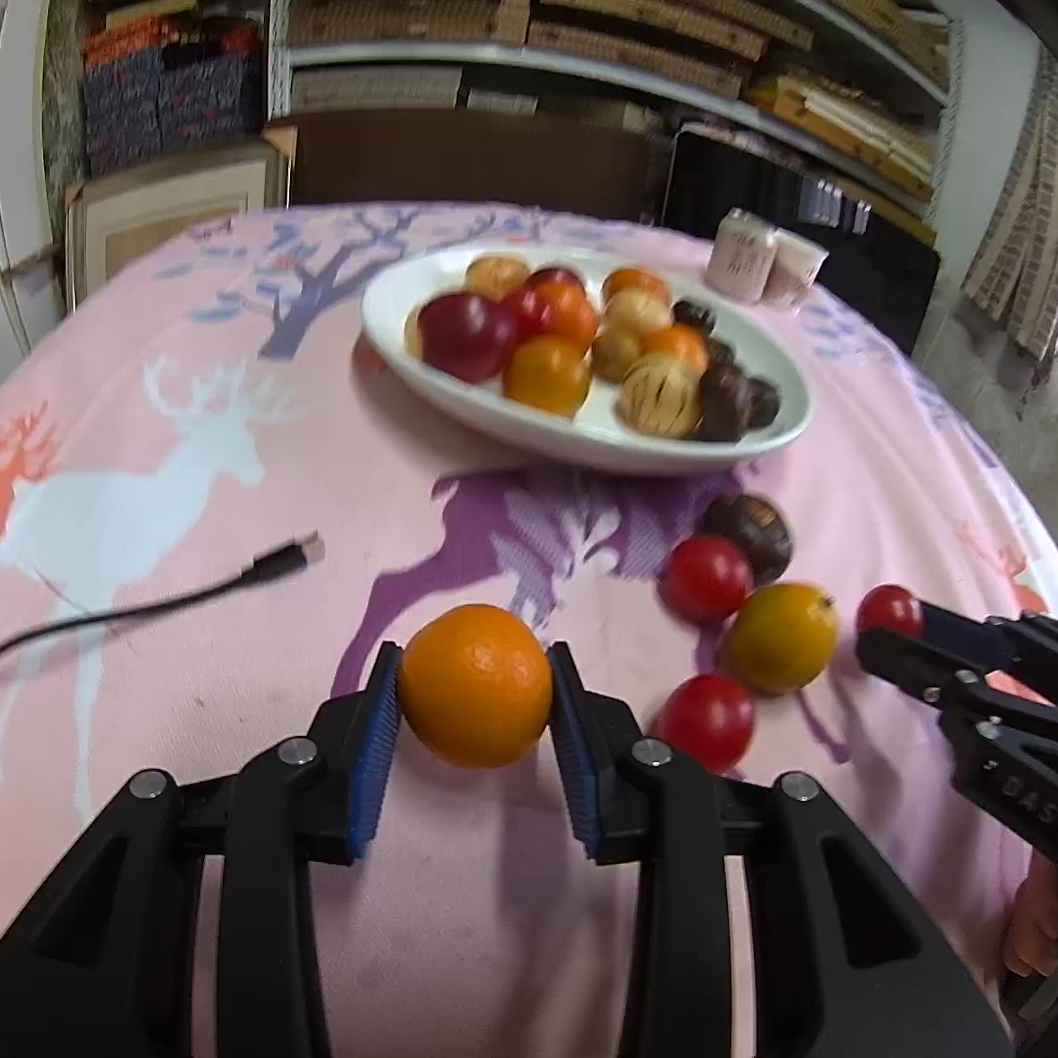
### Which of the two gets the smaller horizontal pixel coordinate, the red tomato at column 708, row 716 or the orange at column 472, row 672?
The orange.

### In a mirror-image copy of this picture, where would the orange at column 472, row 672 be relative to the red tomato at column 708, row 716: left or right?
Right.

